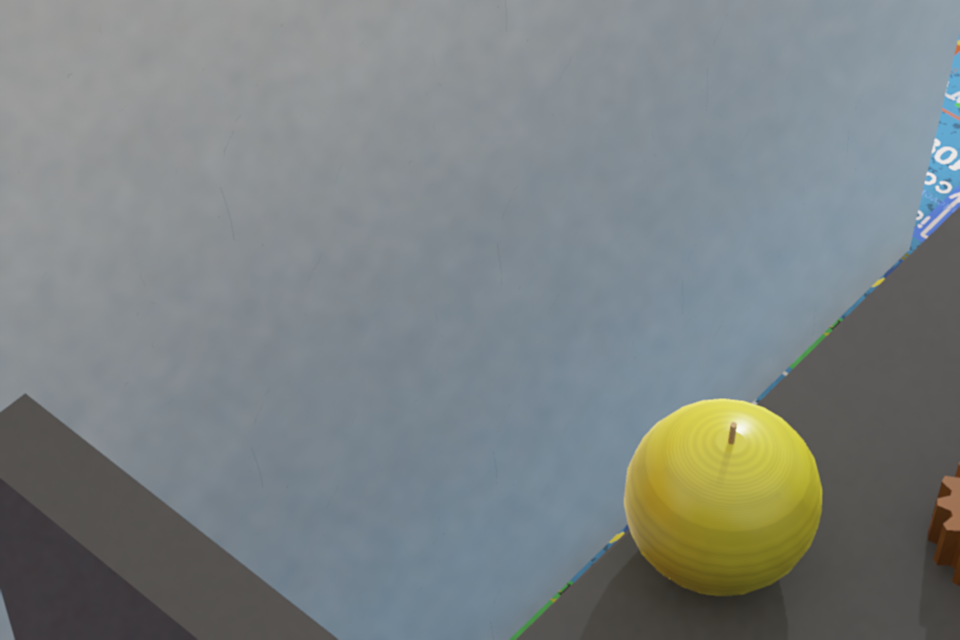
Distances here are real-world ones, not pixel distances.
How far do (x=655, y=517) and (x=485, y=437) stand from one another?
30.51 inches

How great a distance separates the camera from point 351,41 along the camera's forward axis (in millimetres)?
1163

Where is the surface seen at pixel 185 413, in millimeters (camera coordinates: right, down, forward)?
(-166, 53, 1230)

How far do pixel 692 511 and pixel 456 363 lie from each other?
2.261 ft

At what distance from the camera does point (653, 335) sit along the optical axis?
1.713 metres

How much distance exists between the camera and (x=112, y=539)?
48.3cm

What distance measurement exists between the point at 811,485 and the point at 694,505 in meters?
0.047

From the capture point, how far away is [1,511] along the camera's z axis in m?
0.508

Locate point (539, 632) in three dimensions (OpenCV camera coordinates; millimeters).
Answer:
(22, 117, 818)

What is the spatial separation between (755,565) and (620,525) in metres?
1.097

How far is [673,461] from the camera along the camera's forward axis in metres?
0.792

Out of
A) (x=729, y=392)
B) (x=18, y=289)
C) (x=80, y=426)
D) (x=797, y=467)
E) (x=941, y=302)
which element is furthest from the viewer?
(x=729, y=392)

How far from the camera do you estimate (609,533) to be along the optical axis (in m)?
1.872

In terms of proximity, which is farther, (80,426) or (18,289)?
(80,426)

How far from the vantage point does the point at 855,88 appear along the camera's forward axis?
5.817 ft

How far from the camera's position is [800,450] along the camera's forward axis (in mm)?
802

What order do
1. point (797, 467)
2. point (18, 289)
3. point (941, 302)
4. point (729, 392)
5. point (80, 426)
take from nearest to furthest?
point (797, 467), point (941, 302), point (18, 289), point (80, 426), point (729, 392)

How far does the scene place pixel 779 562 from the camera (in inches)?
31.25

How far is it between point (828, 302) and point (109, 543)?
5.165ft

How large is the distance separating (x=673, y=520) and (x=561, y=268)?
736mm

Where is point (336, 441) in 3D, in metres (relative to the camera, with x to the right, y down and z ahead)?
(-0.092, 0.078, 1.390)

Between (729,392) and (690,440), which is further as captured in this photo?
(729,392)

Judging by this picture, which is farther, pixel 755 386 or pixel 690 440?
pixel 755 386
